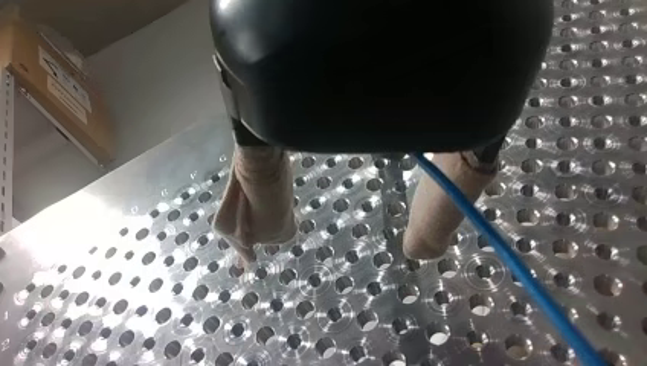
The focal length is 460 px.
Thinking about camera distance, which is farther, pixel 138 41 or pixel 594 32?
pixel 138 41

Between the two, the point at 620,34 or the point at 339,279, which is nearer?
the point at 339,279

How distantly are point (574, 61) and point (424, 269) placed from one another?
0.142 m

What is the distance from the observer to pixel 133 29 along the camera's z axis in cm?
214.2

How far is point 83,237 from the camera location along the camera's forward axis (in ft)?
0.894

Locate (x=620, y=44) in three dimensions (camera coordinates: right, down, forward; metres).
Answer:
(0.150, -0.079, 0.239)

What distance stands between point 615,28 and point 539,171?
0.353 ft

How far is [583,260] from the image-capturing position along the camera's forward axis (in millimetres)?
174

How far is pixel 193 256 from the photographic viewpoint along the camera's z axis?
9.31 inches

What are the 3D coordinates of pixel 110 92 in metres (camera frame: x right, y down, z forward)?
(-0.844, -0.407, 1.801)

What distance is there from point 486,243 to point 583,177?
0.167 feet

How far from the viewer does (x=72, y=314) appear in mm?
236

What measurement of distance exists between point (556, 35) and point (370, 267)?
171 mm

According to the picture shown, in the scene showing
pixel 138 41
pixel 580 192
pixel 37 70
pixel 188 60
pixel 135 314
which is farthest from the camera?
pixel 138 41

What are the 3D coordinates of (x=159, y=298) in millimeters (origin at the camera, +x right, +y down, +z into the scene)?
(-82, 49, 226)

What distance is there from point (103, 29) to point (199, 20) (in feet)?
1.529

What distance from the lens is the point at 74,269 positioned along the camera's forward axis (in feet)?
0.844

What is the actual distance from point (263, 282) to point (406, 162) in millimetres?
92

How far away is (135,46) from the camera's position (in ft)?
6.615

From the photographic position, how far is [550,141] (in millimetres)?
214

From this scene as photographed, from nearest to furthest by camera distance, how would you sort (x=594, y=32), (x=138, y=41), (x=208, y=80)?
(x=594, y=32) < (x=208, y=80) < (x=138, y=41)

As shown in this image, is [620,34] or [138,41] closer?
[620,34]

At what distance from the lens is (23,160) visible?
1261mm
